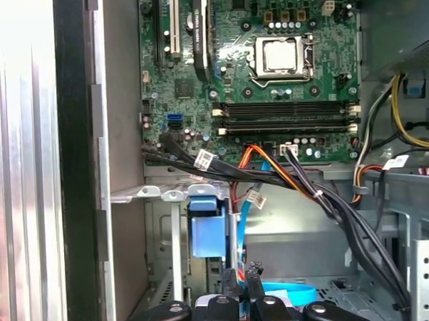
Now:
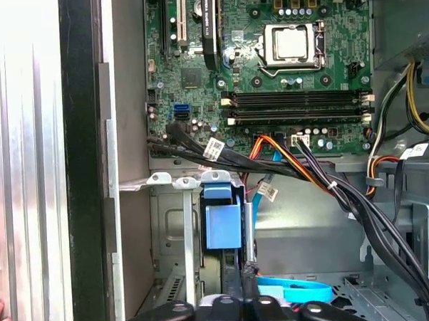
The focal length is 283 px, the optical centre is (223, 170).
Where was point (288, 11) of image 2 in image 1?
[278, 24]
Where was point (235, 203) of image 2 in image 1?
[220, 214]
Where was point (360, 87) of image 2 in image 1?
[348, 97]
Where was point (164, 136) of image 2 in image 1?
[158, 145]
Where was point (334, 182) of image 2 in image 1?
[320, 191]
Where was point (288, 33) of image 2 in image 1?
[278, 45]
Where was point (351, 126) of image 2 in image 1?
[339, 135]
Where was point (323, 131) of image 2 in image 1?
[312, 140]
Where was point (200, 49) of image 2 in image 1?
[193, 61]
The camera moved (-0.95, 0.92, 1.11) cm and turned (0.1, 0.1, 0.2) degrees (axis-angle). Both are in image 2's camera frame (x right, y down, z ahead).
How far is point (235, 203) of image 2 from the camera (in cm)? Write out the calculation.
Match in image 1: (220, 214)
Lens distortion: small
With the camera's turn undone = (220, 214) rotated by (-0.1, -0.1, -0.2) degrees = (220, 215)
Parallax in x = 220 - 235 = -15 px
Pixels from centre = 220 - 223 = -3 px
Depth = (focal length * move right - pixels from centre * move ahead) / parallax = (283 * (-0.95) - (-3) * 1.11) / (-15) = (-268.85 - (-3.33)) / (-15) = -265.52 / (-15) = 17.7 cm
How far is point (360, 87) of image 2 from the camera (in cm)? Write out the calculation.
Match in image 1: (348, 97)
Lens distortion: small
With the camera's turn undone = (348, 97) rotated by (-0.1, -0.1, -0.2) degrees = (347, 97)
Parallax in x = 347 - 360 = -13 px
Pixels from centre = 347 - 223 = 124 px
Depth = (focal length * move right - pixels from centre * move ahead) / parallax = (283 * (-0.95) - 124 * 1.11) / (-13) = (-268.85 - 137.64) / (-13) = -406.49 / (-13) = 31.3 cm
